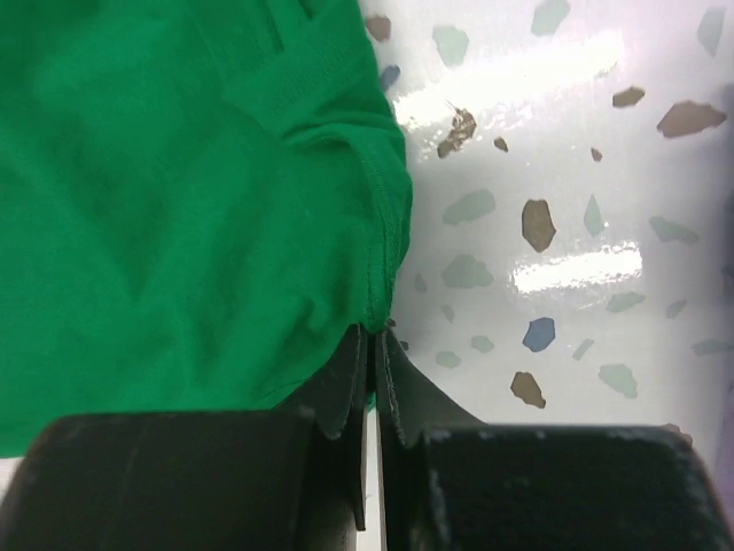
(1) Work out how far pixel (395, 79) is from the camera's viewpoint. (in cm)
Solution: 17.1 centimetres
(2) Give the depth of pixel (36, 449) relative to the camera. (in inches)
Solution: 1.3 inches
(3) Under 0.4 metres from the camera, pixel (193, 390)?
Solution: Yes
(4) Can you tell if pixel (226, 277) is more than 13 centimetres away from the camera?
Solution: Yes
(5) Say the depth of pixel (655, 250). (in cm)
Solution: 17.0 centimetres
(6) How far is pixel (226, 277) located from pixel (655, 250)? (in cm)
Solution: 16.8 centimetres
